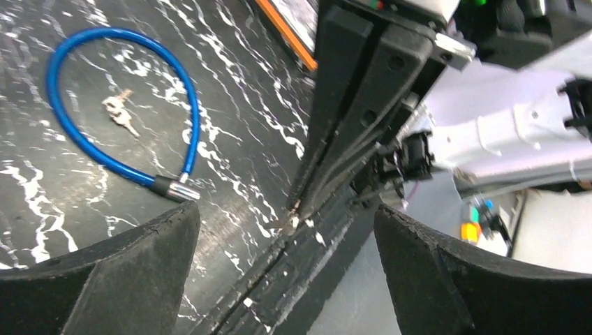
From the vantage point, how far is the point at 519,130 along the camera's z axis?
16.49 inches

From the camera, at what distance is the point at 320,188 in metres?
0.191

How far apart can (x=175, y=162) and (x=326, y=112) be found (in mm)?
304

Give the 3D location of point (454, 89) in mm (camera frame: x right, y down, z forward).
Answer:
(413, -204, 756)

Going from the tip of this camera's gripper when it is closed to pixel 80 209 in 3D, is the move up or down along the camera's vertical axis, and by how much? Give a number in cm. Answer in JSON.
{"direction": "down", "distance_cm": 2.7}

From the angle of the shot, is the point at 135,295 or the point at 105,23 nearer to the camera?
the point at 135,295

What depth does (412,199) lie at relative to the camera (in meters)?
0.710

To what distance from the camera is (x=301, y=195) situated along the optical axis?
19.3 cm

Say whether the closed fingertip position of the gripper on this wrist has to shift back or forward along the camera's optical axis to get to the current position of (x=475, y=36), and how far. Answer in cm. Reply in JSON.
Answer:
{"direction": "forward", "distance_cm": 5.8}

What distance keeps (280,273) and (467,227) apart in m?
0.598

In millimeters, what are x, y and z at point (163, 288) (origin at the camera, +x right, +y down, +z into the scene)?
(-45, 42, 107)

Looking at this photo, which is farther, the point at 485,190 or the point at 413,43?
the point at 485,190

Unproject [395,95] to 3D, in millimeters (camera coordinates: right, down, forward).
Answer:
(52, -37, 150)

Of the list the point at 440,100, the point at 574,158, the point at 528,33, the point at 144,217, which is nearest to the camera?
the point at 528,33

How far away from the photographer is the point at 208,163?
1.453 feet

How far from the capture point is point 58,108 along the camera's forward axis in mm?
343

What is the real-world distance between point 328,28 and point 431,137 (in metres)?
0.450

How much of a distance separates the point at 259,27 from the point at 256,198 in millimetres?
316

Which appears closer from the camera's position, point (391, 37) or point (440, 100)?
point (391, 37)

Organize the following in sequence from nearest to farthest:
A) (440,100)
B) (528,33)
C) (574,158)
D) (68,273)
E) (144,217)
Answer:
1. (68,273)
2. (528,33)
3. (144,217)
4. (574,158)
5. (440,100)

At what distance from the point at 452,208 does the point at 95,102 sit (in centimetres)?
82.8

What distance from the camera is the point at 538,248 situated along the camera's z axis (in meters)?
2.296

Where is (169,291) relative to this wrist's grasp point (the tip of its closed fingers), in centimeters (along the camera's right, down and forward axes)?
(-4.3, 2.7, -3.8)

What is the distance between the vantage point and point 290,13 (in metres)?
0.575

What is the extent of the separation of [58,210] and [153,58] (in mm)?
233

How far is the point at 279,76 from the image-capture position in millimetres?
556

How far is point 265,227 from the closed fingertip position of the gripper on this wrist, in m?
0.337
